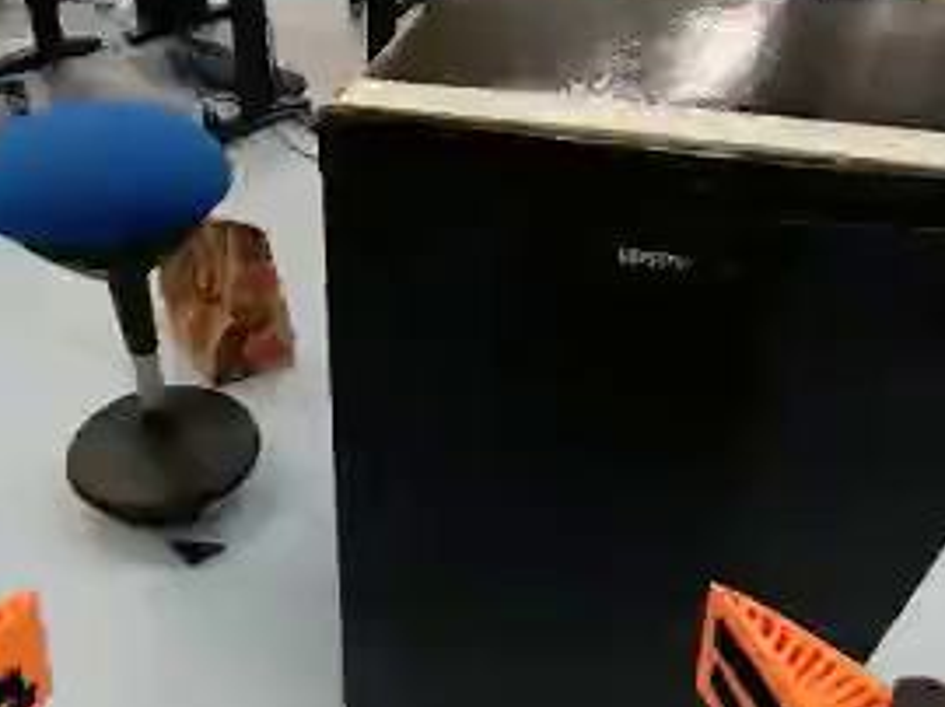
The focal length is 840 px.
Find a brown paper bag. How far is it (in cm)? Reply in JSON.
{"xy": [229, 299], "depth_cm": 147.0}
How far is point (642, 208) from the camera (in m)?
0.49
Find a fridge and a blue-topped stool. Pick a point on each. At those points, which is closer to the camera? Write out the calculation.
Fridge: at (663, 393), depth: about 56.9 cm
Blue-topped stool: at (99, 187), depth: about 93.5 cm
Comparison: 56.9 < 93.5
Closer: fridge
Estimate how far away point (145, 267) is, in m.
1.05
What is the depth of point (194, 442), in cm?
134.1
